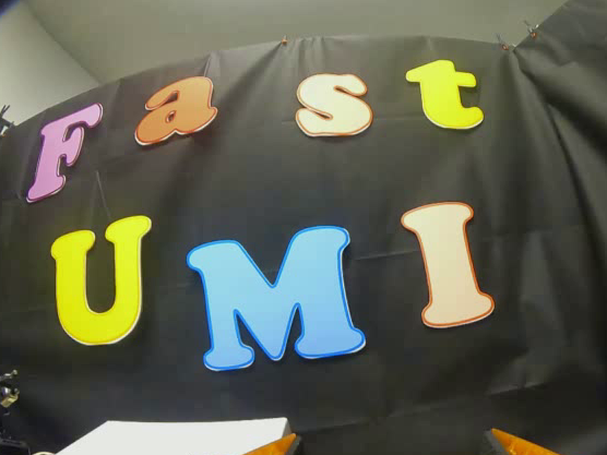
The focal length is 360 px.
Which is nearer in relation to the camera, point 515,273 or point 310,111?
point 515,273

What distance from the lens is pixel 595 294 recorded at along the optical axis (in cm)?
55.6

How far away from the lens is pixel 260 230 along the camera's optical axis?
29.37 inches

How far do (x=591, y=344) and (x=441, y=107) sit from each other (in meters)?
0.769

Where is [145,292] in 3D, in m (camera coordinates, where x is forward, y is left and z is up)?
(0.713, 0.360, -0.143)

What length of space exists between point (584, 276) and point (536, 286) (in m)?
0.122

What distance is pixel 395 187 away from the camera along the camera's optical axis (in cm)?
76.9

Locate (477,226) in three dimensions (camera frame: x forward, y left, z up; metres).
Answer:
(0.723, -0.392, 0.014)

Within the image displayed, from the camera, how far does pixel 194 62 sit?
0.910 meters

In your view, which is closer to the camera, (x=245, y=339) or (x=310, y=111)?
(x=245, y=339)

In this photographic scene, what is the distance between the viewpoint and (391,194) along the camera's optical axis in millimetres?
763

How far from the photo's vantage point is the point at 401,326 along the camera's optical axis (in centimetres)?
66.7

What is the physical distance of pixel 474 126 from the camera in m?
0.806

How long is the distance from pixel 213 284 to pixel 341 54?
78.8 centimetres

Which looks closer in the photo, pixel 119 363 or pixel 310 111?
pixel 119 363

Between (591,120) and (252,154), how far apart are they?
81.3cm

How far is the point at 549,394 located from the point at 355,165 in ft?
2.493

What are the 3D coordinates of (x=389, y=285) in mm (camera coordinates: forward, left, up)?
(698, -178, -136)

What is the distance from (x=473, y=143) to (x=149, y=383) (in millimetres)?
1006

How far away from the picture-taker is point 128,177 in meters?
0.796

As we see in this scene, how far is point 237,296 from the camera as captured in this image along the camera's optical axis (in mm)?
706
